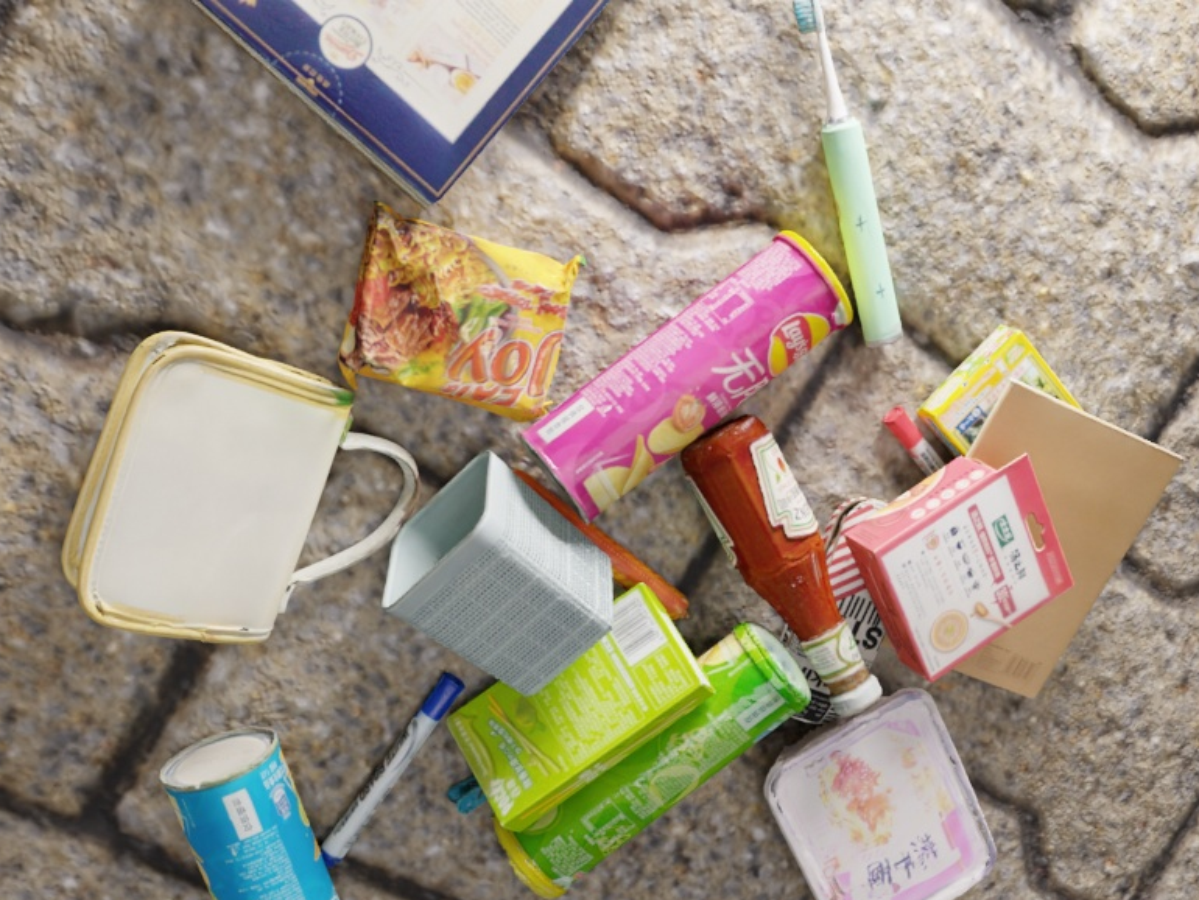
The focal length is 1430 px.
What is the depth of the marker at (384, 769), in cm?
91.5
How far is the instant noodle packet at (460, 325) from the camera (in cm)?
84.2
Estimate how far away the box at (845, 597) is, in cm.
98.0
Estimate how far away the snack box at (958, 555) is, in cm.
96.0
